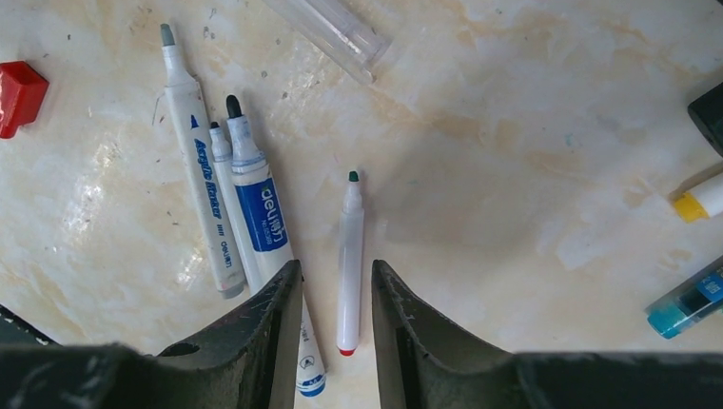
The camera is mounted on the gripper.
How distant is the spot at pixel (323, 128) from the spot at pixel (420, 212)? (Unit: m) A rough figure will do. 0.05 m.
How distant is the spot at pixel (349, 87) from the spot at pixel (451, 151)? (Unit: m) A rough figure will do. 0.04 m.
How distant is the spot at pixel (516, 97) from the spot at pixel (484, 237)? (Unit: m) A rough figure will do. 0.05 m.
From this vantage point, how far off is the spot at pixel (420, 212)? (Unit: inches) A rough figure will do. 6 in.
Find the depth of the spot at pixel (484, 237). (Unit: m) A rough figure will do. 0.15 m.
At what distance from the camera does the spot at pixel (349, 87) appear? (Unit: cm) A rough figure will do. 14 cm.
